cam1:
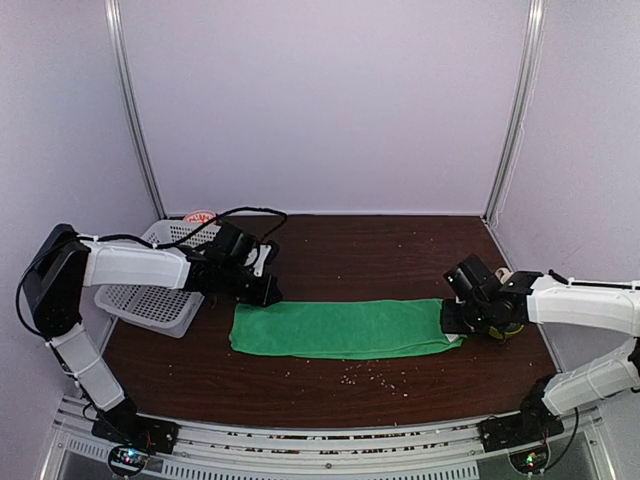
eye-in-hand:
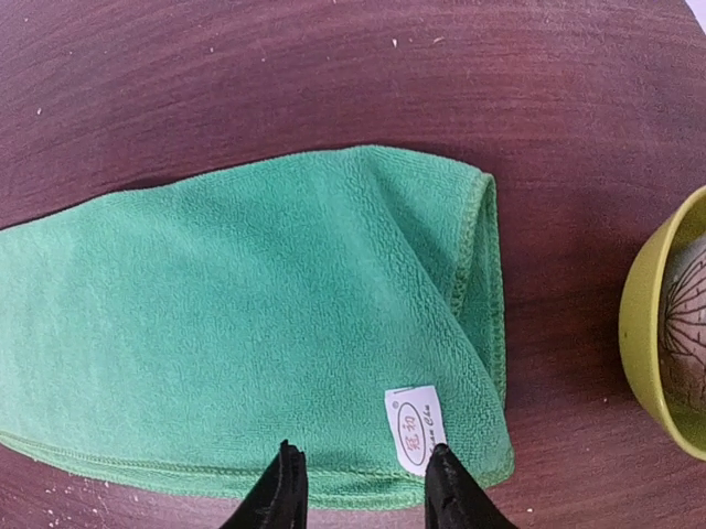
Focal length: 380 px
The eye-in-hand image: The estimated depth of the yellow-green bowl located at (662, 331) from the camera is 0.107 m.
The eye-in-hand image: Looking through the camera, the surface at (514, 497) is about 0.139 m away.
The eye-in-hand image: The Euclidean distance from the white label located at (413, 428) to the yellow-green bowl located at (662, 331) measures 0.104 m.
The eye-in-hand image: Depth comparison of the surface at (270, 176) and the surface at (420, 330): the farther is the surface at (270, 176).
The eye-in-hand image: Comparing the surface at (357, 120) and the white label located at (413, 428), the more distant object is the surface at (357, 120).
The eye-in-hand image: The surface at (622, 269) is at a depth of 0.148 m.
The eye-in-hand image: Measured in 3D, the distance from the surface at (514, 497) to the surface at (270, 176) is 0.185 m.
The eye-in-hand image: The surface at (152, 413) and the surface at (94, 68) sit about 0.234 m from each other.
